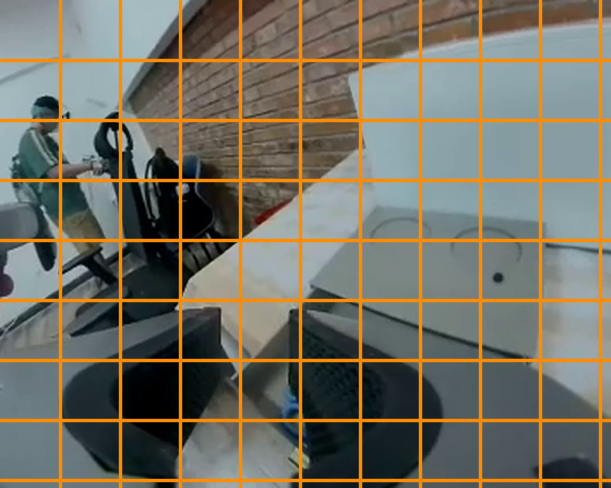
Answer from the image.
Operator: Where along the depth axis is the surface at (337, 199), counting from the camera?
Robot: 23 inches.
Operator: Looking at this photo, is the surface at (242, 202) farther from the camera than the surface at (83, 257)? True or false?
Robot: True.
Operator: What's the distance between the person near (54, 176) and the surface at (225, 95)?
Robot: 49 inches.
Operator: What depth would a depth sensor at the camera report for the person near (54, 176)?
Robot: 45 inches.
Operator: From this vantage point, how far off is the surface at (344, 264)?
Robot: 14 inches.
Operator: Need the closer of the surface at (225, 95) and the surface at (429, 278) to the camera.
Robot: The surface at (429, 278).
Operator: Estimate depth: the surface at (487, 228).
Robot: 12 inches.
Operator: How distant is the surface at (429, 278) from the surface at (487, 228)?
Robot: 4 inches.
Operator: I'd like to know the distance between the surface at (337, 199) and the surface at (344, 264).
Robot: 11 inches.
